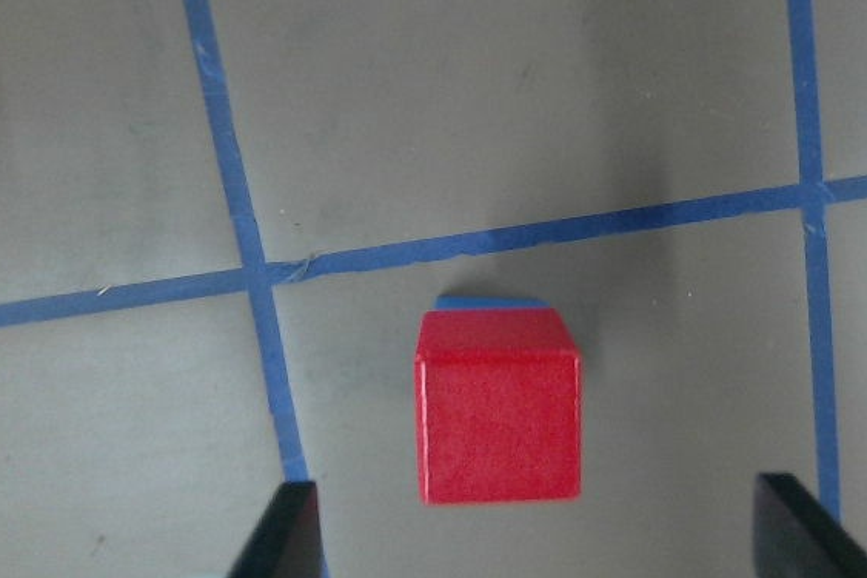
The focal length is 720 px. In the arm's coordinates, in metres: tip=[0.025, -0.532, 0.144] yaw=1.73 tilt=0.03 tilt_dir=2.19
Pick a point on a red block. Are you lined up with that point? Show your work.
Red block: at (498, 403)
Going straight down, the gripper lands at: (516, 415)
Error right in the image ≈ -0.004 m
Error up in the image ≈ 0.004 m
Image right, in the arm's axes = (cos(yaw), sin(yaw)) = (cos(1.73), sin(1.73)) = (-0.159, 0.987)
Image up, in the arm's axes = (-sin(yaw), cos(yaw)) = (-0.987, -0.159)
Move = error right · image right + error up · image up = -0.004 · (-0.159, 0.987) + 0.004 · (-0.987, -0.159) = (-0.003, -0.005) m
Goal = tip + move = (0.025, -0.532) + (-0.003, -0.005) = (0.022, -0.537) m
Distance to move = √((-0.003)² + (-0.005)²) = 0.006 m
Lined up (within 0.02 m)? 0.006 < 0.02, so yes
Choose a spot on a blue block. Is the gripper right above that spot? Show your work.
Blue block: at (492, 304)
Going straight down, the gripper lands at: (516, 415)
Error right in the image ≈ -0.003 m
Error up in the image ≈ 0.015 m
Image right, in the arm's axes = (cos(yaw), sin(yaw)) = (cos(1.73), sin(1.73)) = (-0.159, 0.987)
Image up, in the arm's axes = (-sin(yaw), cos(yaw)) = (-0.987, -0.159)
Move = error right · image right + error up · image up = -0.003 · (-0.159, 0.987) + 0.015 · (-0.987, -0.159) = (-0.014, -0.005) m
Goal = tip + move = (0.025, -0.532) + (-0.014, -0.005) = (0.011, -0.537) m
Distance to move = √((-0.014)² + (-0.005)²) = 0.015 m
Lined up (within 0.02 m)? 0.015 < 0.02, so yes
